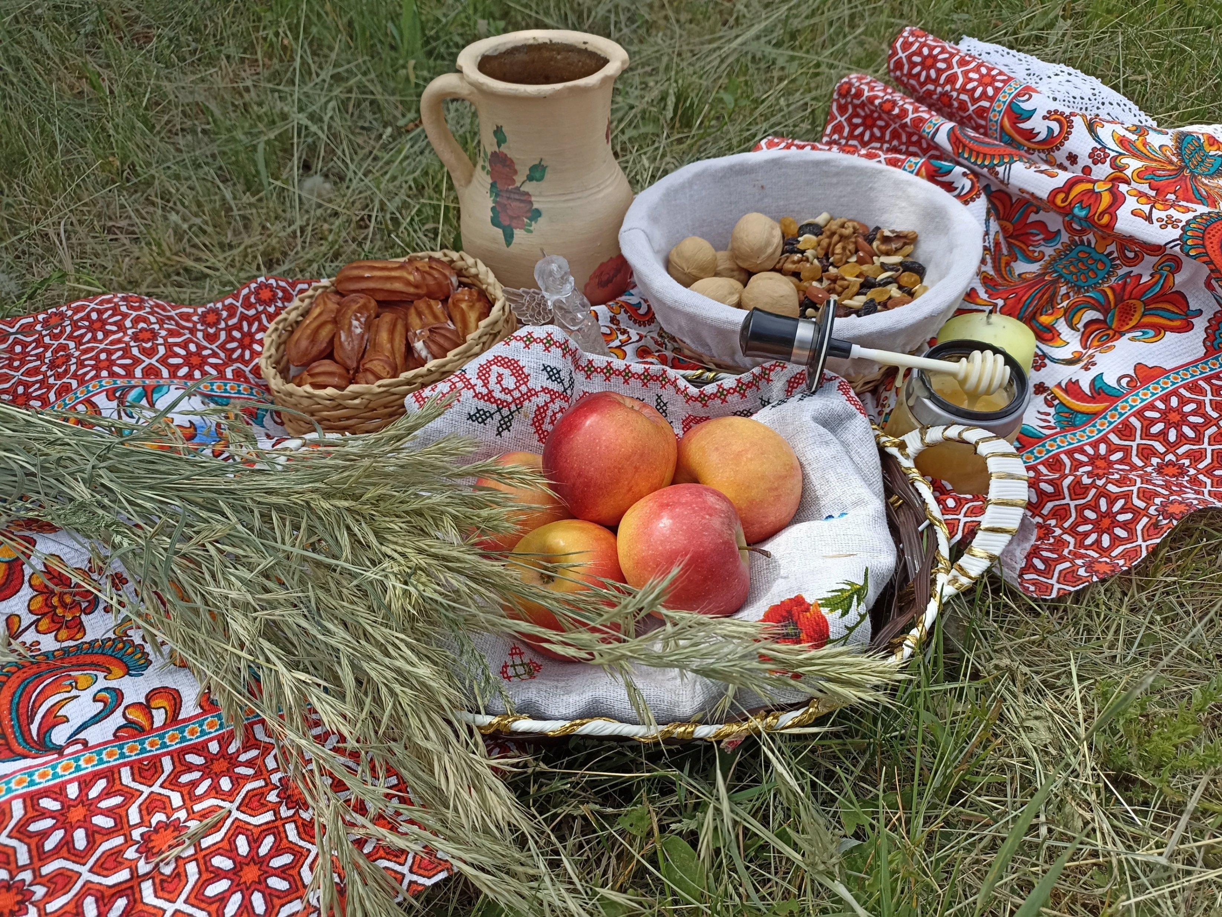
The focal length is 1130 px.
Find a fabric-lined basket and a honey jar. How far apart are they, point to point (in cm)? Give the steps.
Fabric-lined basket: at (785, 575), depth ≈ 58.4 cm
Honey jar: at (958, 409), depth ≈ 64.9 cm
Gap across the image ≈ 14.0 cm
Depth gap = 64.9 - 58.4 = 6.5 cm
Straight-line distance = √(gap across the image² + depth gap²) = √(14.0² + 6.5²) = 15.4 cm
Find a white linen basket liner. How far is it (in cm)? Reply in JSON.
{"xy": [798, 199], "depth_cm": 83.1}
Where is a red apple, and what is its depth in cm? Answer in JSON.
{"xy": [571, 569], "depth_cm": 52.9}
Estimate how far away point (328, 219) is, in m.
1.005
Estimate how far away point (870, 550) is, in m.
0.569
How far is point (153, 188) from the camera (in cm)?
101.8
